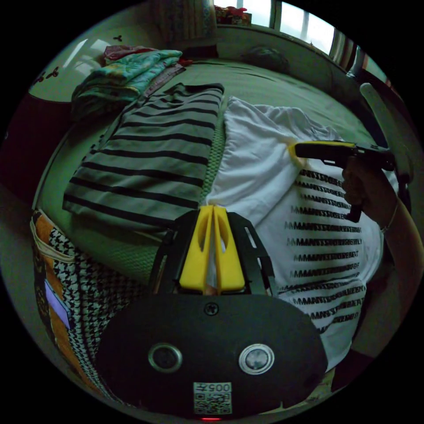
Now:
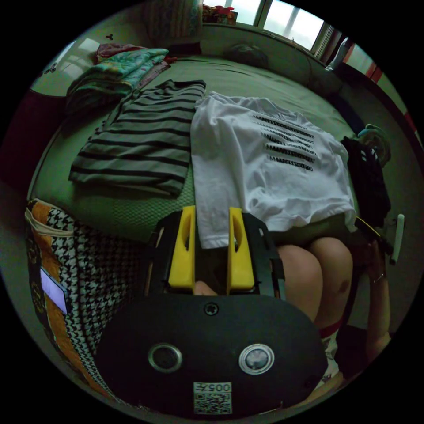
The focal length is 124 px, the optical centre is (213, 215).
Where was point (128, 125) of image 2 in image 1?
[125, 143]
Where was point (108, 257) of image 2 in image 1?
[112, 280]
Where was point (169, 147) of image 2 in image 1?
[174, 179]
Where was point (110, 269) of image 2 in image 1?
[114, 290]
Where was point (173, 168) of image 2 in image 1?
[177, 211]
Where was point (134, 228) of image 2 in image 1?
[134, 273]
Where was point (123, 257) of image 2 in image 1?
[128, 279]
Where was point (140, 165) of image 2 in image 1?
[136, 205]
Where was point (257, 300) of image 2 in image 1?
on the gripper
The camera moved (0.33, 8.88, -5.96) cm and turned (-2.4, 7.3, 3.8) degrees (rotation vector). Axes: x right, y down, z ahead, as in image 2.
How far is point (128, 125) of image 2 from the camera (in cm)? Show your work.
In image 1: (125, 143)
Lens distortion: too large to triangulate
Depth ≈ 22.2 cm
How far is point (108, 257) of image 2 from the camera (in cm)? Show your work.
In image 1: (112, 280)
Lens distortion: too large to triangulate
Depth ≈ 33.9 cm
